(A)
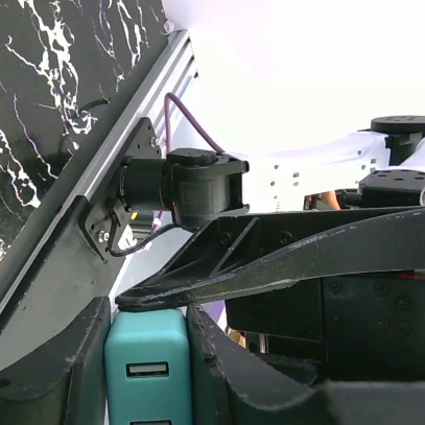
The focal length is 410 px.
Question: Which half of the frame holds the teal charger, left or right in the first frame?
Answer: left

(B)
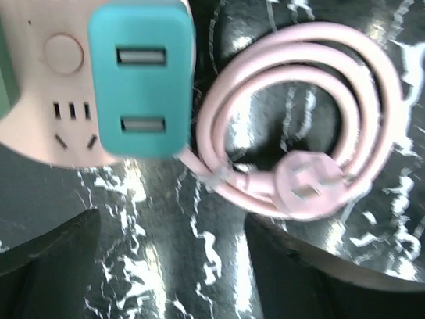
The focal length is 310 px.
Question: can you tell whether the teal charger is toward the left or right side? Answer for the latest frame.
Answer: left

